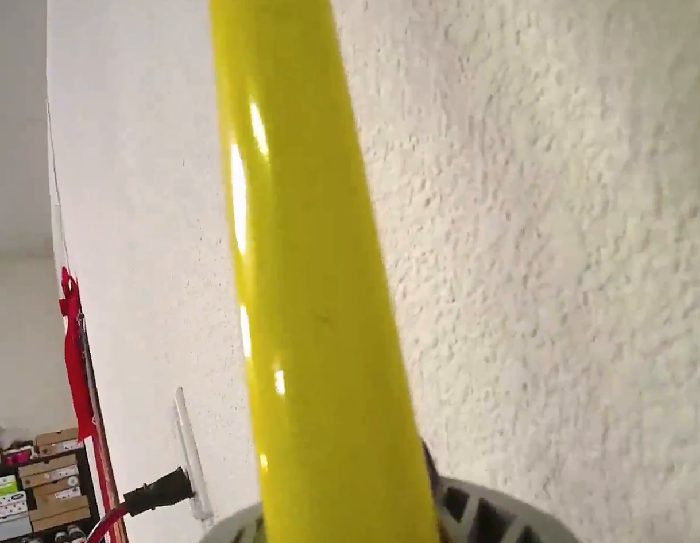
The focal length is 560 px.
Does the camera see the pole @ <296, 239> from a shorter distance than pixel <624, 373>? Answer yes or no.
yes
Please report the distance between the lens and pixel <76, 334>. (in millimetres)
I'd say 1731 mm.
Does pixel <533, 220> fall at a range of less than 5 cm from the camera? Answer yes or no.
no
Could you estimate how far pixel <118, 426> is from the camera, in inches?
I'd estimate 42.3 in.
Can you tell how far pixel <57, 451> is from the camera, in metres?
I'd say 2.883 m.
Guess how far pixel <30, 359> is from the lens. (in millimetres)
Around 3227 mm.
